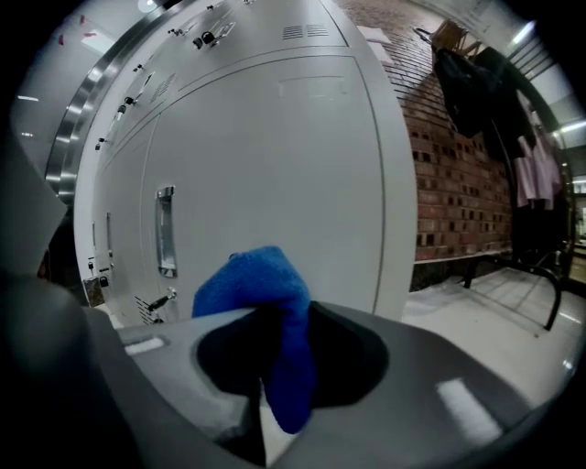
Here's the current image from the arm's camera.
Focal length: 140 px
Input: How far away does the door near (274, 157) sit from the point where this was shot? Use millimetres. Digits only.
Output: 104
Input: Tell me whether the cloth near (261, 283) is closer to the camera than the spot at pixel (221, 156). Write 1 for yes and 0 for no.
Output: 1
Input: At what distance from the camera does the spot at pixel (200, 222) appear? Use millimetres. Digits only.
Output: 119
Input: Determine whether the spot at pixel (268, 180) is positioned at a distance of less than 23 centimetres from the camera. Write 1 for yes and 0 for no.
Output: 1
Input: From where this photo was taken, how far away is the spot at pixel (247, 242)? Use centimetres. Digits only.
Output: 11.2
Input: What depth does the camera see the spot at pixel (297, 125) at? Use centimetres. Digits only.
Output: 9.8
